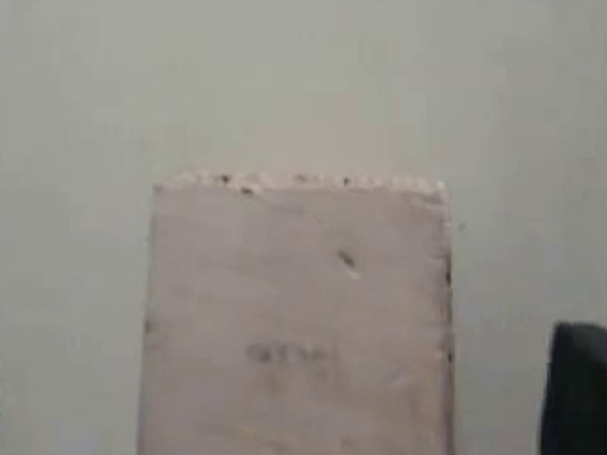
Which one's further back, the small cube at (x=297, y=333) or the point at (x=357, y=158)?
The point at (x=357, y=158).
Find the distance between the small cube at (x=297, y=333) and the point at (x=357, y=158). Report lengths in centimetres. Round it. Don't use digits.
Twenty-four centimetres.
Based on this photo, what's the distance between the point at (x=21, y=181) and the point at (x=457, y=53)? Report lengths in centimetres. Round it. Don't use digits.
Eighteen centimetres.
